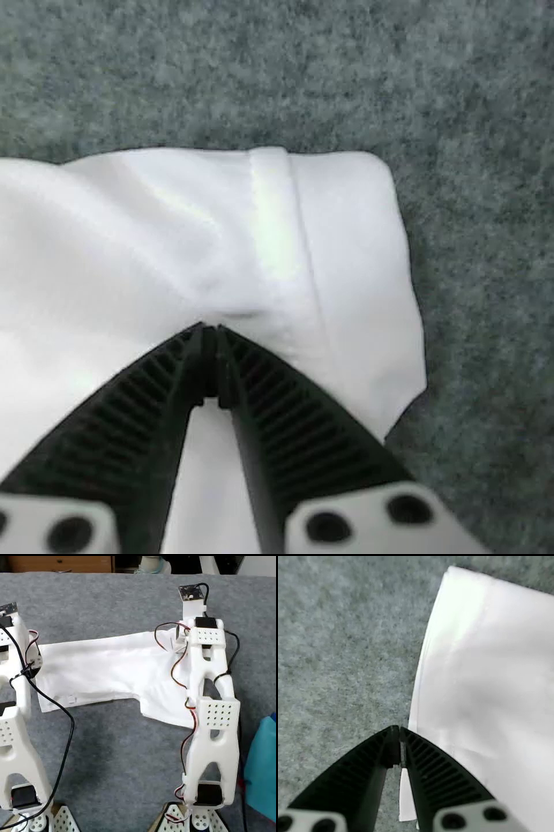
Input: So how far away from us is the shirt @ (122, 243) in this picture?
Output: approximately 112 millimeters
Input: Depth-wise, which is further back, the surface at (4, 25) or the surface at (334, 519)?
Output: the surface at (4, 25)
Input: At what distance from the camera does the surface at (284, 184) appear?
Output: approximately 113 millimeters
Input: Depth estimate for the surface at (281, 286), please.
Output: approximately 114 millimeters
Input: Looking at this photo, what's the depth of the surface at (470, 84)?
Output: approximately 116 millimeters
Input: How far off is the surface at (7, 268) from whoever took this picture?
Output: approximately 112 millimeters
